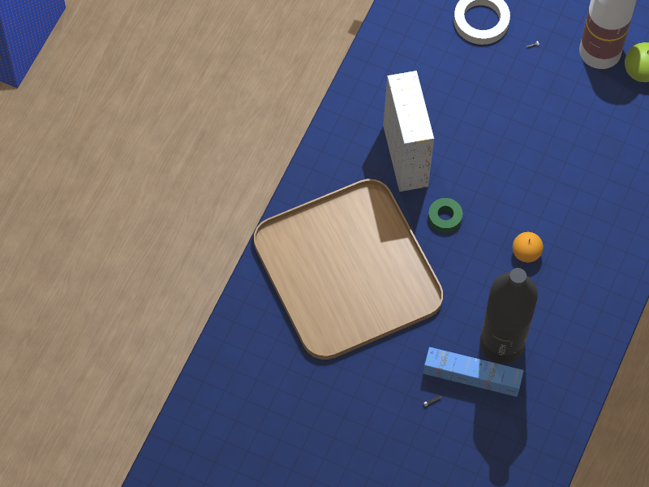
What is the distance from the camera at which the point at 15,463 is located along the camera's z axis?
4643 mm

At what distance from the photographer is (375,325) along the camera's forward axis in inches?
157.05

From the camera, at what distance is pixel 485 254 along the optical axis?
13.323ft

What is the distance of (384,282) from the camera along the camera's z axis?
402.8cm

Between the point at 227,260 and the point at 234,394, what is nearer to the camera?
the point at 234,394

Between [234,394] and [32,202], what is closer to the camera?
[234,394]

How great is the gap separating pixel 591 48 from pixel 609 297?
53.2cm

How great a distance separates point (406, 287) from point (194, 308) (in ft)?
3.013

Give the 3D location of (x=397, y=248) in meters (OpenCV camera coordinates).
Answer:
(0.145, 0.010, 4.060)

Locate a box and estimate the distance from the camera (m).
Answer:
(473, 372), 3.904 m

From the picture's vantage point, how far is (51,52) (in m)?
5.107

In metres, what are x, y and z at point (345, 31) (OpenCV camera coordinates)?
(0.052, -0.532, 5.144)

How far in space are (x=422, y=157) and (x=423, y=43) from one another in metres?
0.365

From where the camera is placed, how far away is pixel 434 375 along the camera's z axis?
3942mm

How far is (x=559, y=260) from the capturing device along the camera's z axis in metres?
4.057

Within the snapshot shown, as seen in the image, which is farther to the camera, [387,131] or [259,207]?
[259,207]

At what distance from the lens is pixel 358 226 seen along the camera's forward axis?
160.64 inches

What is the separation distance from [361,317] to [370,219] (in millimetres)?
214
